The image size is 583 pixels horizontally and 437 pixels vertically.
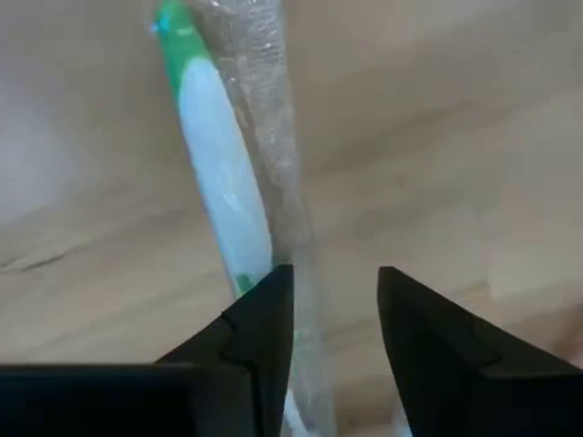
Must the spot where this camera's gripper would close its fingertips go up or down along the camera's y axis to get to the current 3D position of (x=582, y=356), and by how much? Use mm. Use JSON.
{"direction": "down", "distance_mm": 28}

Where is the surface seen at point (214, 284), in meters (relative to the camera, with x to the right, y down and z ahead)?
(-0.022, 0.019, 0.113)

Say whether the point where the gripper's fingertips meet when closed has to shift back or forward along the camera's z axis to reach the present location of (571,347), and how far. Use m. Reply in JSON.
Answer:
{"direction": "forward", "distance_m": 0.026}

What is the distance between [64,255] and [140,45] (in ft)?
0.198

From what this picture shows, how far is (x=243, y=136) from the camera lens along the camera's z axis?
0.277 feet

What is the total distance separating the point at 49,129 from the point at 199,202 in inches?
1.39

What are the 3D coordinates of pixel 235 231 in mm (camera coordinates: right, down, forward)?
(-14, 3, 95)

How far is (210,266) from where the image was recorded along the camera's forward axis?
10.9 cm

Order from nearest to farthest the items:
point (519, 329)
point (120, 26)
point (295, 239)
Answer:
1. point (120, 26)
2. point (295, 239)
3. point (519, 329)

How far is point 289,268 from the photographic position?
104 mm

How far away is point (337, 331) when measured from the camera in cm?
12.8

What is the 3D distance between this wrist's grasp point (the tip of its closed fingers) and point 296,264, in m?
0.013

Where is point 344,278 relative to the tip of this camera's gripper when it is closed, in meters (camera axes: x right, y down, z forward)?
(0.003, -0.002, 0.005)

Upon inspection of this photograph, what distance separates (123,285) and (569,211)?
125mm

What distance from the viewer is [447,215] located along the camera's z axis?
0.103 m

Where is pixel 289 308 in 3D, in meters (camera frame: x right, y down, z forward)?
(0.000, 0.021, 0.093)

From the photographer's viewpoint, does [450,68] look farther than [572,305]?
No

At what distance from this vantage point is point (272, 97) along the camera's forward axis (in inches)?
3.20

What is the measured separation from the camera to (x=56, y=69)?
78 millimetres

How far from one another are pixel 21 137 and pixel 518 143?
0.113 meters

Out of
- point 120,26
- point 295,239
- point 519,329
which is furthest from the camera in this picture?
point 519,329

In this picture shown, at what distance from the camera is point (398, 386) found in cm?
8.9

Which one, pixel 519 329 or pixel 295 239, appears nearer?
pixel 295 239

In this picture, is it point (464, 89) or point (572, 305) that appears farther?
point (572, 305)

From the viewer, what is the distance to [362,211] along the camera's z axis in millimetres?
101

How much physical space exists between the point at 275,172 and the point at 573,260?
93 millimetres

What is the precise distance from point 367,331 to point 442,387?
6.2cm
